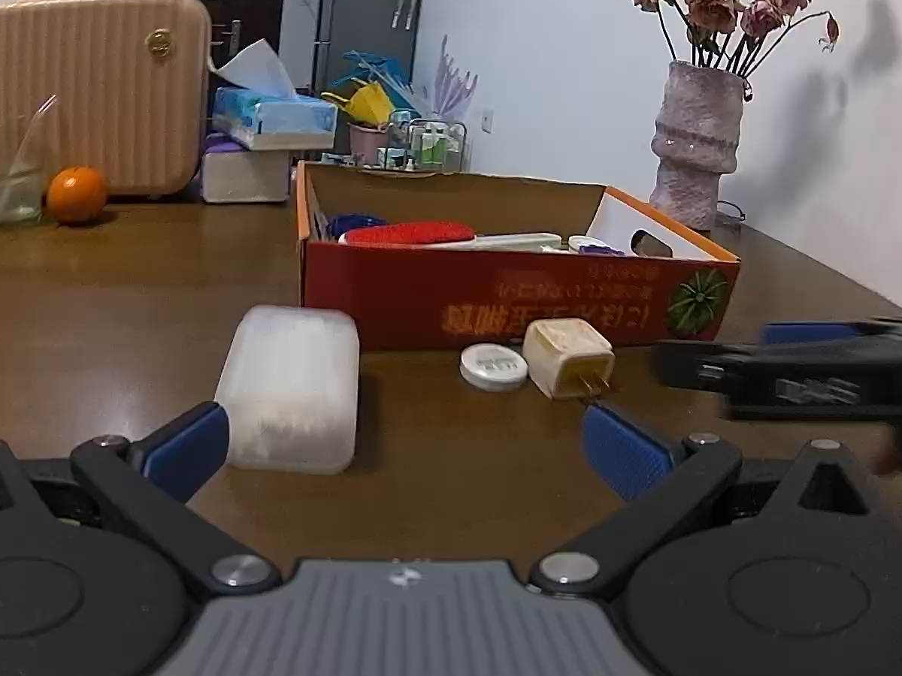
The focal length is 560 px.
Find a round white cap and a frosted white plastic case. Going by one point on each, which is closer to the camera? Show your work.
Round white cap: at (491, 366), depth: about 32.0 cm
Frosted white plastic case: at (291, 387), depth: about 23.0 cm
Compare the depths: 23.0 < 32.0
Closer to the camera: frosted white plastic case
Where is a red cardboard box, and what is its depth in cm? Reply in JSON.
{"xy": [516, 301], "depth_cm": 34.1}
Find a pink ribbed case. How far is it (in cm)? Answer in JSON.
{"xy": [84, 91], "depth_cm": 49.9}
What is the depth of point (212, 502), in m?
0.208
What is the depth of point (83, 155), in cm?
52.4
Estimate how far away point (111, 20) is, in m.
0.482
